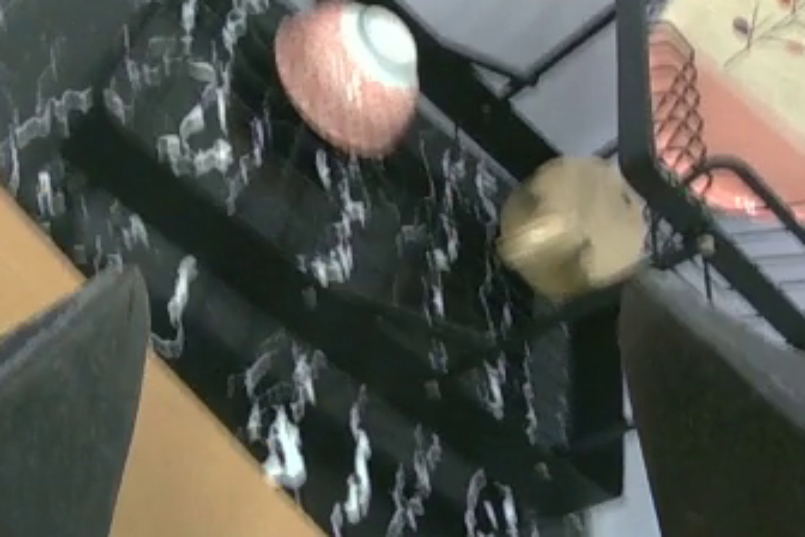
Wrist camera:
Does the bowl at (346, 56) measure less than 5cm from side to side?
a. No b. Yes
a

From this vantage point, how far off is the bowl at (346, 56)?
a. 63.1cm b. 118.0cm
a

